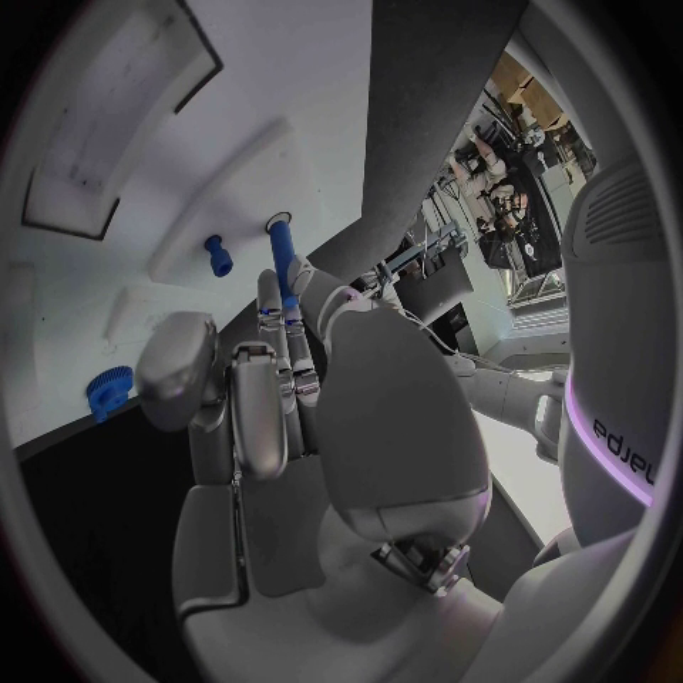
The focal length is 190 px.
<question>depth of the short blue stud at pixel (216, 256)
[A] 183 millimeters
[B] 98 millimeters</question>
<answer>[B]</answer>
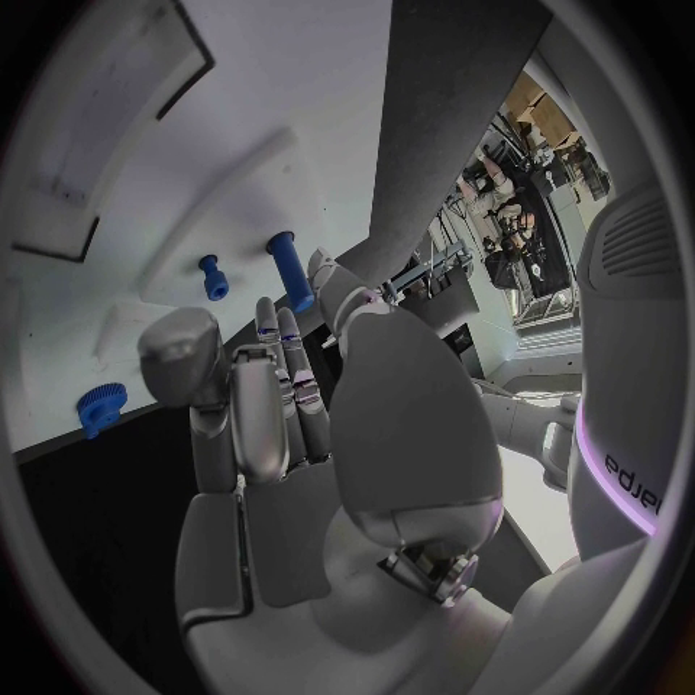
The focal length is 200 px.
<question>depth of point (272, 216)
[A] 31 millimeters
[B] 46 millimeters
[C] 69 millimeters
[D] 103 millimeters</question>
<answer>[D]</answer>
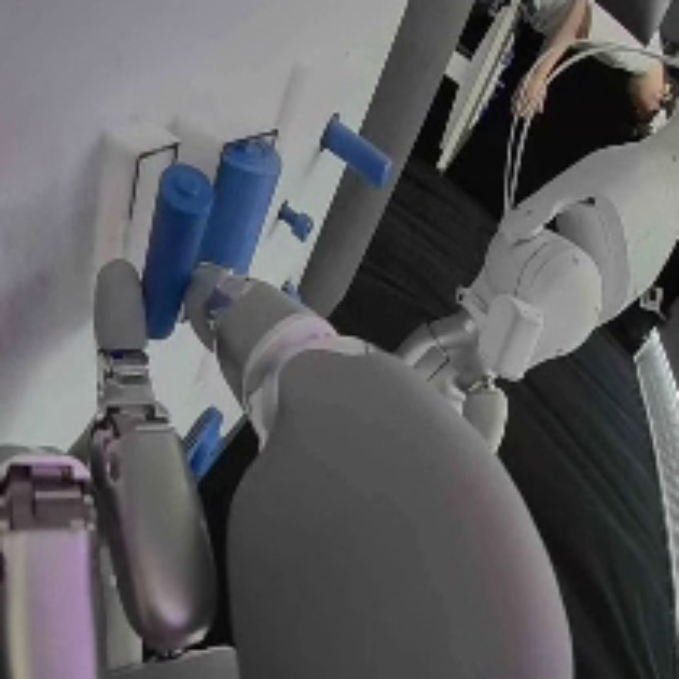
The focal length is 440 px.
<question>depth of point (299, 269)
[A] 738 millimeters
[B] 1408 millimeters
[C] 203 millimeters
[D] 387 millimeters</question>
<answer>[D]</answer>
